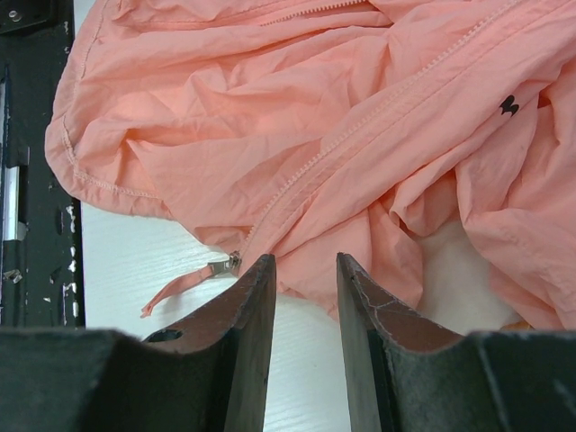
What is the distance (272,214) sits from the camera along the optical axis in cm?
25.0

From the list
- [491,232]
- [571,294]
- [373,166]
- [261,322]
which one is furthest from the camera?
[373,166]

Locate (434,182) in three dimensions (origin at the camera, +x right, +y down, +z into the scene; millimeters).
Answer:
(87, -20, 227)

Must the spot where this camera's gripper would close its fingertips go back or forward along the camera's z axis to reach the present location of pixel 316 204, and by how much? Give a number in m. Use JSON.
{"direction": "forward", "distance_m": 0.092}

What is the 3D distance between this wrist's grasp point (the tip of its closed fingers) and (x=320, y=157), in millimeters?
106

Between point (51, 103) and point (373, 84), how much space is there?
0.29m

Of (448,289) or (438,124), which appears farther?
(448,289)

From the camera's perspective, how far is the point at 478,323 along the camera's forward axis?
250mm

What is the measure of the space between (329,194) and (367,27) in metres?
0.17

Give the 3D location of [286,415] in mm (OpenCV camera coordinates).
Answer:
(-1, 128, 248)

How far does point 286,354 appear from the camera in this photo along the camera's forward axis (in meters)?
0.26

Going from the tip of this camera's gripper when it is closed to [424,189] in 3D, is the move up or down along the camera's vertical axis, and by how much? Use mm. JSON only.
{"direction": "up", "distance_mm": 32}

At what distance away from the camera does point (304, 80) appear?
0.30 meters

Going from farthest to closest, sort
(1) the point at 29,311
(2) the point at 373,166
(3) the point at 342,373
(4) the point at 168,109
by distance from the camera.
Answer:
(4) the point at 168,109 > (1) the point at 29,311 > (3) the point at 342,373 > (2) the point at 373,166

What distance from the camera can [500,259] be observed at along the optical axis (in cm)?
20.2

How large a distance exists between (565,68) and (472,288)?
0.487 feet

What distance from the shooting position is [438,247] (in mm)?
270

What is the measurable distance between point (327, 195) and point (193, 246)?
119 mm

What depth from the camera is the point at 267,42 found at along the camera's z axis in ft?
1.07

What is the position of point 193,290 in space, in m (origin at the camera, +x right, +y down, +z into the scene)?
(-0.068, 0.054, 0.287)

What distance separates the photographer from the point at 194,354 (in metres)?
0.05

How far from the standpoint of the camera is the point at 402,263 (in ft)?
0.79

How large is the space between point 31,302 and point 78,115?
6.28 inches

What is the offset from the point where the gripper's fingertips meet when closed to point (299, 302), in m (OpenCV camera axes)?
(0.001, 0.043, 0.121)

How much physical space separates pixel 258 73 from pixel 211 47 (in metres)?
0.05

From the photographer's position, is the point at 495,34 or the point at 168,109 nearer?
the point at 495,34

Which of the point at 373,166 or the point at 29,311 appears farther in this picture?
the point at 29,311
